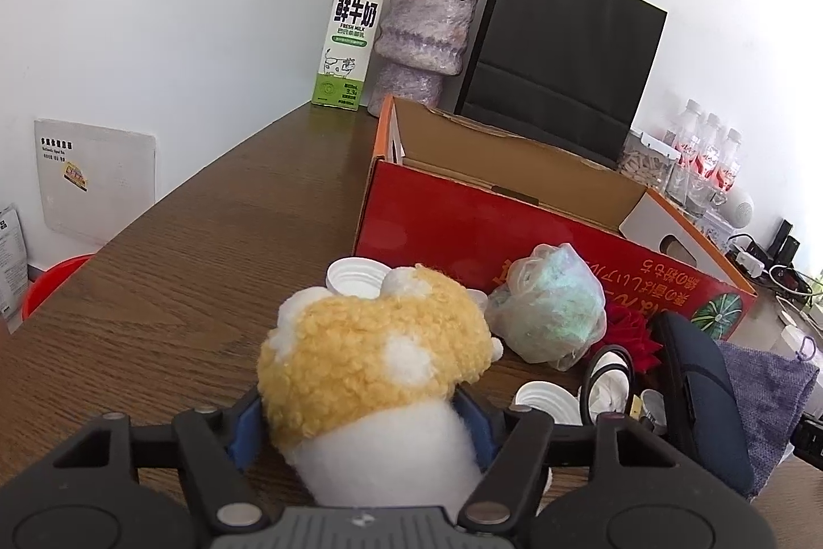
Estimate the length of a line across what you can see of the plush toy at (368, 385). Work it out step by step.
True size ≈ 6.0 cm
Edge pixels: (258, 375), (451, 393)
Size in pixels = √((451 - 258)² + (393 - 375)²) = 194 px
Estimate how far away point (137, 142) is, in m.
0.791
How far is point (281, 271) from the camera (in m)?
0.245
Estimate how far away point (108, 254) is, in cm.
22.0
